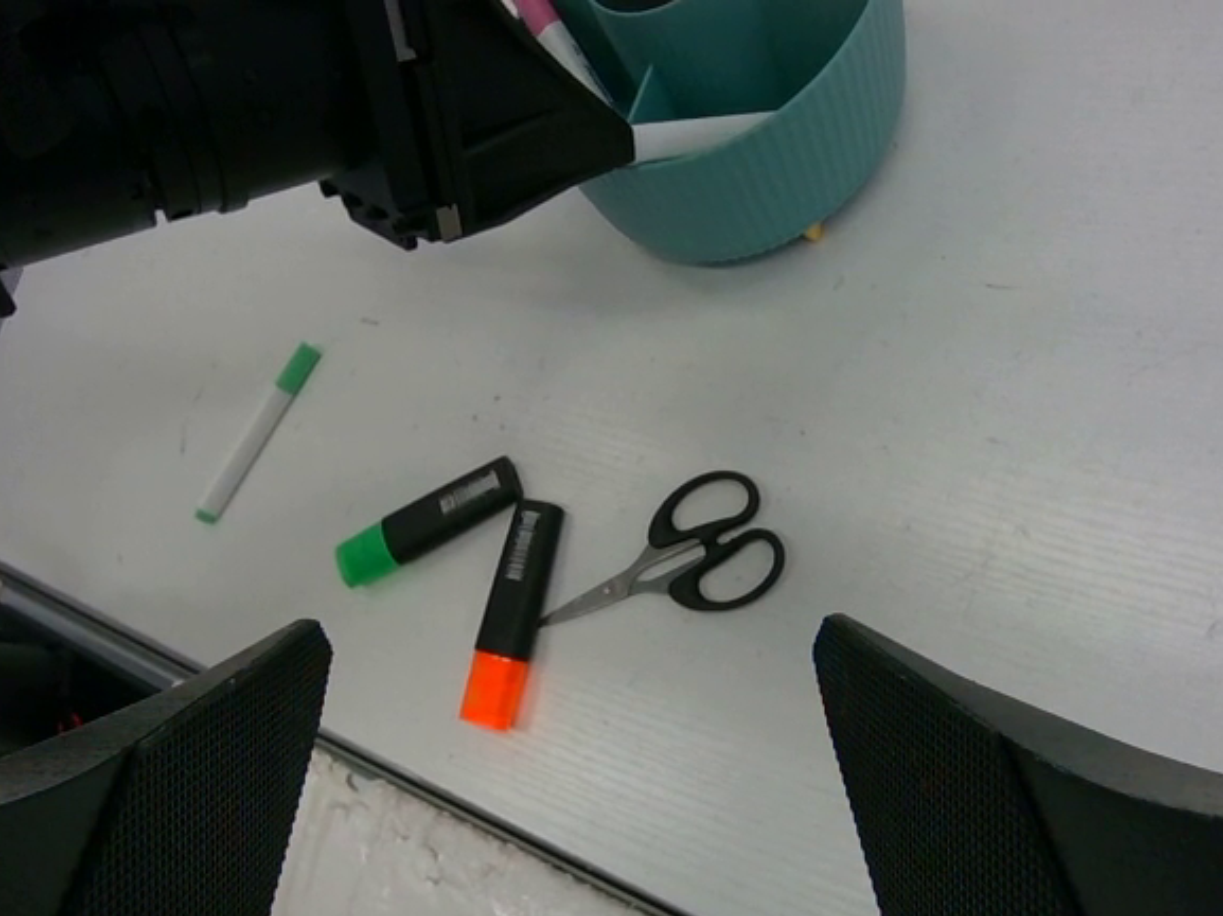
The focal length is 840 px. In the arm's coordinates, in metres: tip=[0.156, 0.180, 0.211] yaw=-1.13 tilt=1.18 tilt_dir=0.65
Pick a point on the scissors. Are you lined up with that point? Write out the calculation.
Scissors: pixel (689, 562)
Spot straight below the gripper: (813, 685)
Offset right in the image ~ -0.048 m
Offset up in the image ~ 0.053 m
Image right, in the arm's axes = (cos(yaw), sin(yaw)) = (cos(-1.13), sin(-1.13)) = (0.427, -0.904)
Image up, in the arm's axes = (-sin(yaw), cos(yaw)) = (0.904, 0.427)
Move = offset right * image right + offset up * image up = -0.048 * (0.427, -0.904) + 0.053 * (0.904, 0.427) = (0.027, 0.066) m
Target = tip + move = (0.156, 0.180) + (0.027, 0.066) = (0.183, 0.246) m
Distance to move = sqrt(0.027**2 + 0.066**2) = 0.071 m
Lined up (within 0.02 m)? 0.071 >= 0.02, so no
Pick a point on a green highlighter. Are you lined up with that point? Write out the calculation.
Green highlighter: pixel (429, 522)
Spot straight below the gripper: (813, 685)
Offset right in the image ~ -0.175 m
Offset up in the image ~ 0.082 m
Image right, in the arm's axes = (cos(yaw), sin(yaw)) = (cos(-1.13), sin(-1.13)) = (0.427, -0.904)
Image up, in the arm's axes = (-sin(yaw), cos(yaw)) = (0.904, 0.427)
Move = offset right * image right + offset up * image up = -0.175 * (0.427, -0.904) + 0.082 * (0.904, 0.427) = (-0.001, 0.193) m
Target = tip + move = (0.156, 0.180) + (-0.001, 0.193) = (0.155, 0.373) m
Distance to move = sqrt((-0.001)**2 + 0.193**2) = 0.193 m
Lined up (within 0.02 m)? 0.193 >= 0.02, so no
